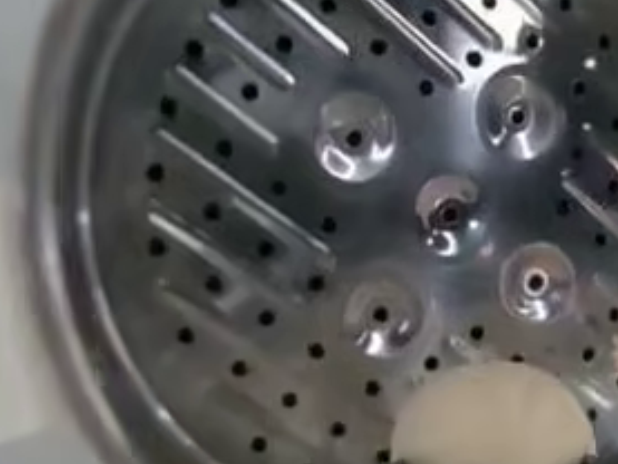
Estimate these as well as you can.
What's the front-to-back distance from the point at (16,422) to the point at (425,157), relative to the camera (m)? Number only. 0.052
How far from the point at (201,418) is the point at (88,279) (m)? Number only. 0.071
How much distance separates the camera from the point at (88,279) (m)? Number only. 0.253
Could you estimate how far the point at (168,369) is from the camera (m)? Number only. 0.284
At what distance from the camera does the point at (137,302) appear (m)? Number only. 0.282
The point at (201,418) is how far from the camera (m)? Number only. 0.287
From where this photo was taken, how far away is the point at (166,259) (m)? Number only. 0.291
